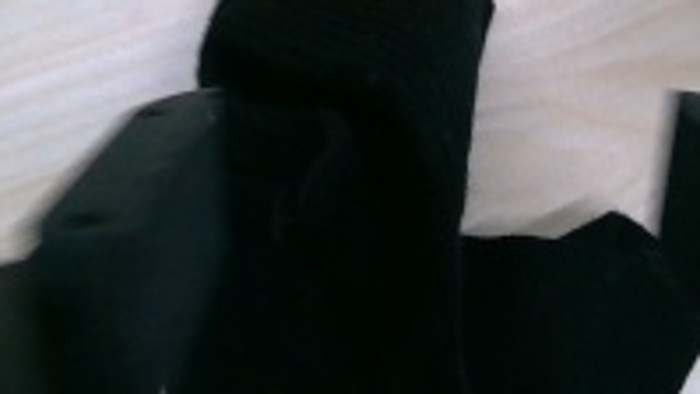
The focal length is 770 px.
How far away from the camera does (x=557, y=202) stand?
20.4 centimetres

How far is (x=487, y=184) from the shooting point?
0.670 ft

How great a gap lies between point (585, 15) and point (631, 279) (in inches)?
2.90

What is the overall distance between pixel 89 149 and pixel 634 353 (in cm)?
15.1

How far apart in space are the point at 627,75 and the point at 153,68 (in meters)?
0.130

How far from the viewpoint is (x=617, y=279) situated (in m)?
0.198

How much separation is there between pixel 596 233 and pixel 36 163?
0.483 feet

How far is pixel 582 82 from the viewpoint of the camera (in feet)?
0.678

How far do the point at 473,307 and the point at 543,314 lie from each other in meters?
0.018

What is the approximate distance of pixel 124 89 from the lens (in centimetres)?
20.4

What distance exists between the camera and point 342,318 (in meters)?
0.189

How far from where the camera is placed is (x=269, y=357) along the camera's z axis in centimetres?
19.4

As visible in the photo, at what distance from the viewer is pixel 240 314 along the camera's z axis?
0.635 feet

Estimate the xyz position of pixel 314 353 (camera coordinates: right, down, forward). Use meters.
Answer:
(-0.008, 0.039, 0.194)

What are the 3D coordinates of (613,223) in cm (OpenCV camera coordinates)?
(7.0, 0.7, 20.0)

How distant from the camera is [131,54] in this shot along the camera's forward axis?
20.5 centimetres

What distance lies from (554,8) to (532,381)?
0.101 meters

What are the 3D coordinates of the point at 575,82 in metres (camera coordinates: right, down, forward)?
(0.062, -0.032, 0.207)
